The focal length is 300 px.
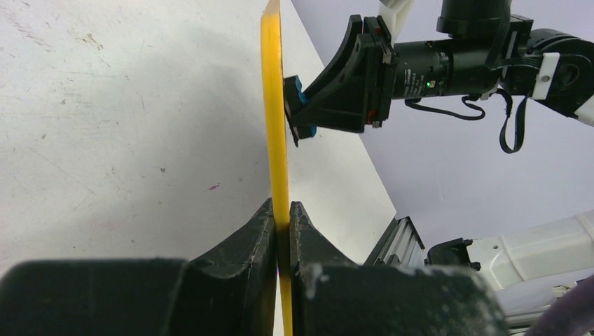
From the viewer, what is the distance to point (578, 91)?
267mm

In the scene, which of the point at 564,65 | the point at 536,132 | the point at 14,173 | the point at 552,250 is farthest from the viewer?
the point at 536,132

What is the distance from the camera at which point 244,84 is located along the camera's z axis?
432 mm

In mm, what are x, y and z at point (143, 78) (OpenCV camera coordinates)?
(-146, -89, 289)

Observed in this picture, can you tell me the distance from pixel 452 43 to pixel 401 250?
1.555ft

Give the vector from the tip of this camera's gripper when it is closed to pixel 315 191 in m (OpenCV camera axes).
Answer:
(0.036, 0.013, 0.314)

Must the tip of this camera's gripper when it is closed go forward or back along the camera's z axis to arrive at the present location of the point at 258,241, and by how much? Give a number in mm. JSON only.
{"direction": "back", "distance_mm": 56}

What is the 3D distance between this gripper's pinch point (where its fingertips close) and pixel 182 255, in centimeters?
13.9

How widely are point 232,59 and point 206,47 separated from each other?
0.05 metres

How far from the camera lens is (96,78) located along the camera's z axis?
0.25 m

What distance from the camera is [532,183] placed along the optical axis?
0.64 m

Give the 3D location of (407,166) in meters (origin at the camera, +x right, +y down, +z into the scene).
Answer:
(0.279, -0.014, 0.754)

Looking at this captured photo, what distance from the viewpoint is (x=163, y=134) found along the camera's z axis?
0.923 ft

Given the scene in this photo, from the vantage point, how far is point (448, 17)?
283mm

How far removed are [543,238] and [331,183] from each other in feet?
0.99

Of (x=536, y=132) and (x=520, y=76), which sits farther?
(x=536, y=132)

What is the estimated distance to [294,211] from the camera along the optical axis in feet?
0.41

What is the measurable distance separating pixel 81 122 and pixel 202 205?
0.382 ft

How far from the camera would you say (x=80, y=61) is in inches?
9.64

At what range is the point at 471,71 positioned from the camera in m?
0.29

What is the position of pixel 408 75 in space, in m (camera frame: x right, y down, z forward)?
(0.107, -0.092, 0.288)

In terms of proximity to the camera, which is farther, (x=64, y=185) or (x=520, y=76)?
(x=520, y=76)

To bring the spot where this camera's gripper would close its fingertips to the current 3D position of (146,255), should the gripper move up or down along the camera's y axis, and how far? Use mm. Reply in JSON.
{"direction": "down", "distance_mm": 45}

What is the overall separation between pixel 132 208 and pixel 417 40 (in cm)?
69.0

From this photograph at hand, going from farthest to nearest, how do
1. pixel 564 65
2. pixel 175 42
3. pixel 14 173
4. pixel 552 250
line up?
pixel 552 250 → pixel 175 42 → pixel 564 65 → pixel 14 173

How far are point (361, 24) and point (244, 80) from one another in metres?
0.20

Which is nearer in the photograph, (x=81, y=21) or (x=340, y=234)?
(x=81, y=21)
